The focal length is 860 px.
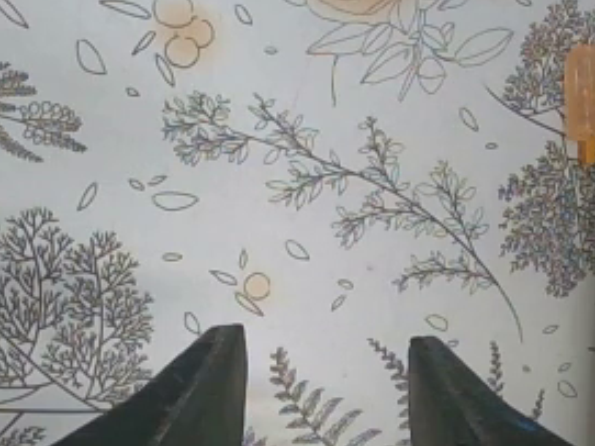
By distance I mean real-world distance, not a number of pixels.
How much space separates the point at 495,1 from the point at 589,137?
0.052 meters

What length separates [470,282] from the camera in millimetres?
253

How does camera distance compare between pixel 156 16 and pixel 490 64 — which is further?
pixel 490 64

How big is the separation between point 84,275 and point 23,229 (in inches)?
0.70

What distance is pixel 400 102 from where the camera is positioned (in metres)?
0.233

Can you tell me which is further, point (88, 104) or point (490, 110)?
point (490, 110)

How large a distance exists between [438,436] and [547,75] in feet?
0.545

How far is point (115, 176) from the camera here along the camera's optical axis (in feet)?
0.673

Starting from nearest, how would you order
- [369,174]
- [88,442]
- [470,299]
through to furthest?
1. [88,442]
2. [369,174]
3. [470,299]

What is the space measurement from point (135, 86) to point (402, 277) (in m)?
0.091

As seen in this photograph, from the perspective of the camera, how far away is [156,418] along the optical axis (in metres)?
0.102

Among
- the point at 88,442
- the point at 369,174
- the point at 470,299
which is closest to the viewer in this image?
the point at 88,442

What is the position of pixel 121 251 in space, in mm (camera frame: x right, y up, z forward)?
(-42, -7, 209)

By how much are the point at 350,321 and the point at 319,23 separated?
0.081 m

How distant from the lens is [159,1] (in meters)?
0.202

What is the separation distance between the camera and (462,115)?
0.241m

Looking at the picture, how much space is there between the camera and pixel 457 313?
0.830 feet

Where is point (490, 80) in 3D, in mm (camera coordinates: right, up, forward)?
(55, 40, 243)

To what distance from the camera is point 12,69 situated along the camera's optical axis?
19.2cm

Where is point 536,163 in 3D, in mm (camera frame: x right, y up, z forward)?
(72, 18, 255)

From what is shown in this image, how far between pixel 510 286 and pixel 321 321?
0.063m

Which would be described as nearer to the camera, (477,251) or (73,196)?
(73,196)

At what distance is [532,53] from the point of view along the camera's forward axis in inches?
9.75
